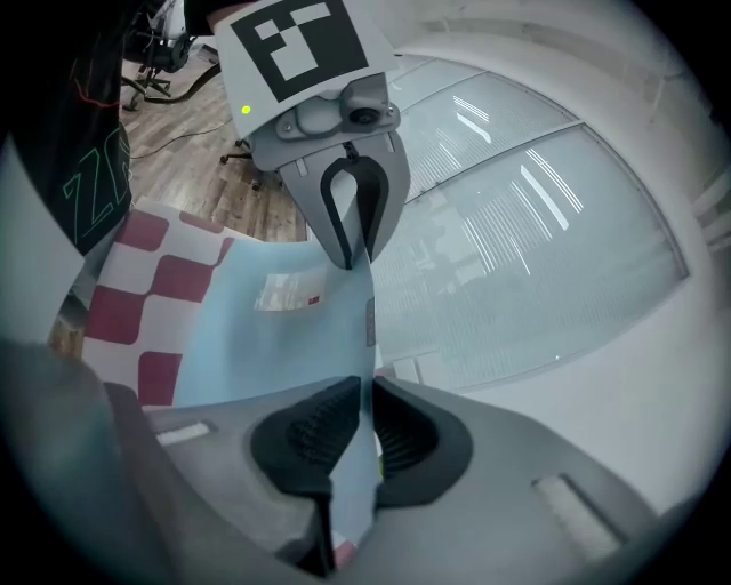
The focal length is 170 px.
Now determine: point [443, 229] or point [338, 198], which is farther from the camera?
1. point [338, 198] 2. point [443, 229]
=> 1
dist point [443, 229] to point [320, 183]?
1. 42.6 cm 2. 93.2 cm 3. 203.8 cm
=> 2
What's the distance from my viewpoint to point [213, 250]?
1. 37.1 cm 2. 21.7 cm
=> 2
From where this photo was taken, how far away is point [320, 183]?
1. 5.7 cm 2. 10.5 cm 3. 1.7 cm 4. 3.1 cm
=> 2
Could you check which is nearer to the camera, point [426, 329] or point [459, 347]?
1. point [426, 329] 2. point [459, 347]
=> 2
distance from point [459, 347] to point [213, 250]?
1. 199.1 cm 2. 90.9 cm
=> 2
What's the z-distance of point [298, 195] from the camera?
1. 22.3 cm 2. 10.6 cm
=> 2
